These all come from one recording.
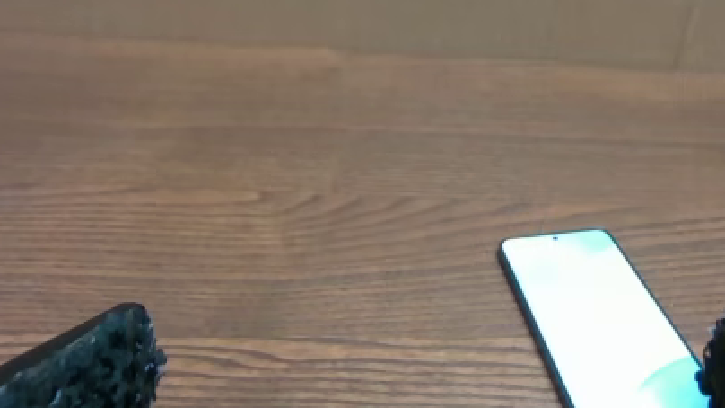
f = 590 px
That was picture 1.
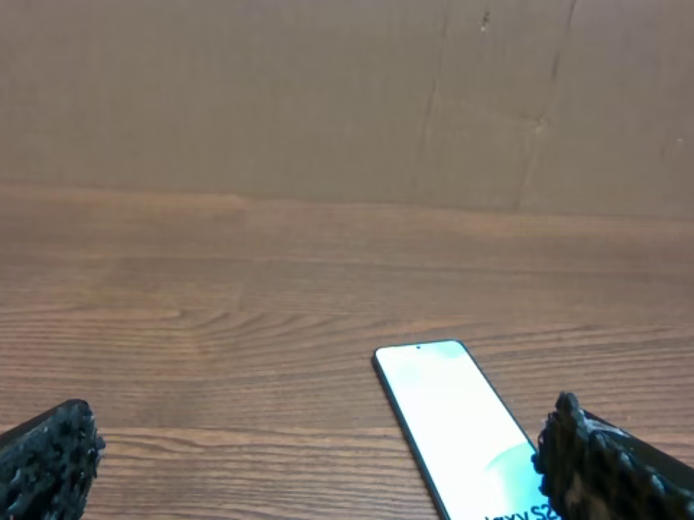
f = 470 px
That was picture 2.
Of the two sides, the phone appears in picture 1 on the right.
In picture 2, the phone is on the right.
